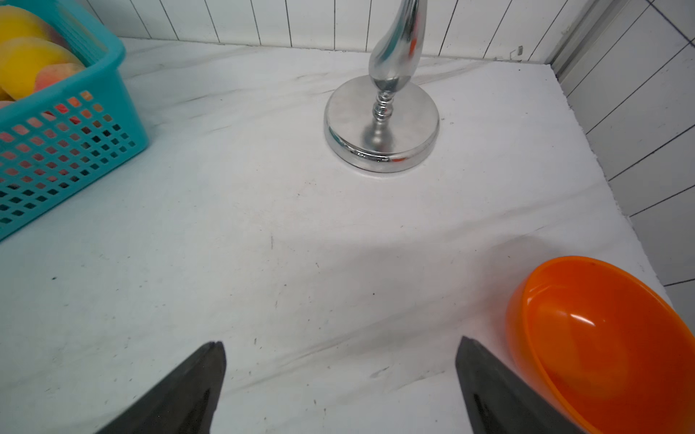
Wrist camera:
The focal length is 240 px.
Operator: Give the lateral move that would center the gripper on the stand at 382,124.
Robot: right: 0.050 m
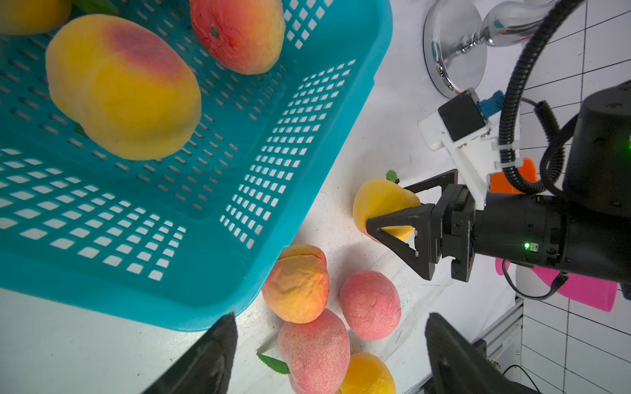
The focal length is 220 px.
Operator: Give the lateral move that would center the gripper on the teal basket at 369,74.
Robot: right: 0.033 m
